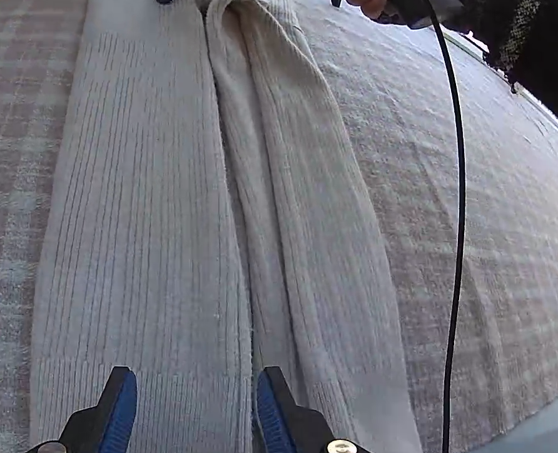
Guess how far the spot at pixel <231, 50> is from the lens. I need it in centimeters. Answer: 25.6 cm.
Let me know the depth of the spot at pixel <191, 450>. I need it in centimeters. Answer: 12.4 cm.
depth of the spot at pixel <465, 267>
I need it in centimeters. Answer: 28.6 cm.
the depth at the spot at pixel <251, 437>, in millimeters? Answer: 135 mm.
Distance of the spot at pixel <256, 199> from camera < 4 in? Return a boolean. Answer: False
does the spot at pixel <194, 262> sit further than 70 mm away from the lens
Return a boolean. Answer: True
